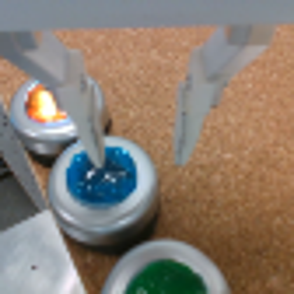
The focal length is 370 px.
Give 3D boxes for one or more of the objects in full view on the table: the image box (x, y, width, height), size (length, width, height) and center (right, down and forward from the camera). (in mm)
- silver jar with blue top: [49, 136, 109, 112], [63, 63, 48], [-26, 30, 231] mm

